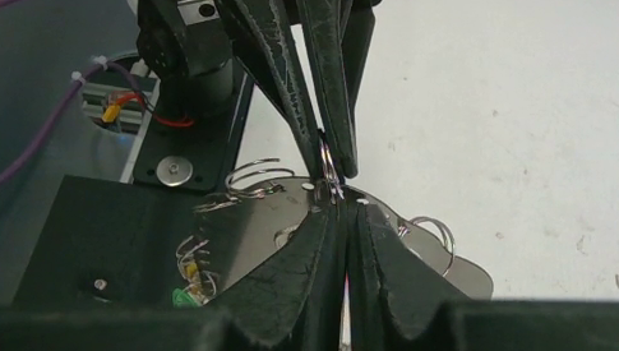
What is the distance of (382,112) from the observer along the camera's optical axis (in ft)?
1.767

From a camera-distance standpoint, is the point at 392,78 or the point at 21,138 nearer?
the point at 21,138

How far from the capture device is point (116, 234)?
17.81 inches

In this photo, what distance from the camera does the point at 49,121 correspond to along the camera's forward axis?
0.499 m

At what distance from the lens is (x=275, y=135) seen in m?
0.516

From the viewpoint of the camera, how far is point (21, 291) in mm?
425

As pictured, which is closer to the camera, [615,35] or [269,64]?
[269,64]

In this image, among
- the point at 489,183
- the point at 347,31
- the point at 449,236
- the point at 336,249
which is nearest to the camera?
the point at 336,249

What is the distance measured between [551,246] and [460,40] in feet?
0.819

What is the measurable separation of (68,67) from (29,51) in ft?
0.135

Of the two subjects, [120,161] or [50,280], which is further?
[120,161]

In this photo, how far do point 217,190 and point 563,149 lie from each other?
0.338 m

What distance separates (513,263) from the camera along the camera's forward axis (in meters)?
0.469

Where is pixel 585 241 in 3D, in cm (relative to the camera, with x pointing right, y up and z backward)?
(25.1, -6.0, -48.5)

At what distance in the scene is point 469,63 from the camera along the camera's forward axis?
0.583 meters

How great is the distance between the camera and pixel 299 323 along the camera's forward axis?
0.073 metres

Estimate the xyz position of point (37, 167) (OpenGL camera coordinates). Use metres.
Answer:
(-0.224, 0.007, -0.479)

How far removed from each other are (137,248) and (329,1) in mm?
345

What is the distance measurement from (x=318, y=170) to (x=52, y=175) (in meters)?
0.384

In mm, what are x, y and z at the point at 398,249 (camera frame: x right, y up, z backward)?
(17, -14, -106)

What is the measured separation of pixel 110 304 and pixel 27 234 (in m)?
0.091

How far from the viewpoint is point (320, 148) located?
15.7 cm

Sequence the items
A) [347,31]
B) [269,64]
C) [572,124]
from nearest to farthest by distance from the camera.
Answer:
1. [269,64]
2. [347,31]
3. [572,124]
